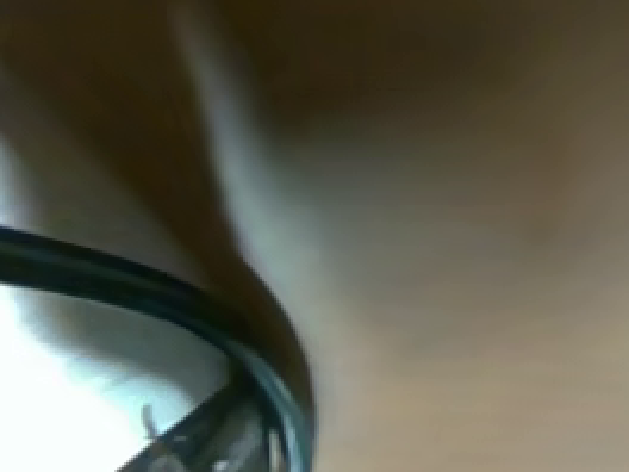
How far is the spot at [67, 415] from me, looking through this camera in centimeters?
10 cm
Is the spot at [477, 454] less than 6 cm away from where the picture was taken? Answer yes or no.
No
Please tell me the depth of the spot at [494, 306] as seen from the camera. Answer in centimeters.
10 cm
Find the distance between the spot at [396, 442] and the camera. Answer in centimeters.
11 cm
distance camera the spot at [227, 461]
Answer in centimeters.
8 cm
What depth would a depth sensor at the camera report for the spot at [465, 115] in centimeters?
8 cm
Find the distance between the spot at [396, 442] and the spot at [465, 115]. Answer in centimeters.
5 cm
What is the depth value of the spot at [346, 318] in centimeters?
10 cm
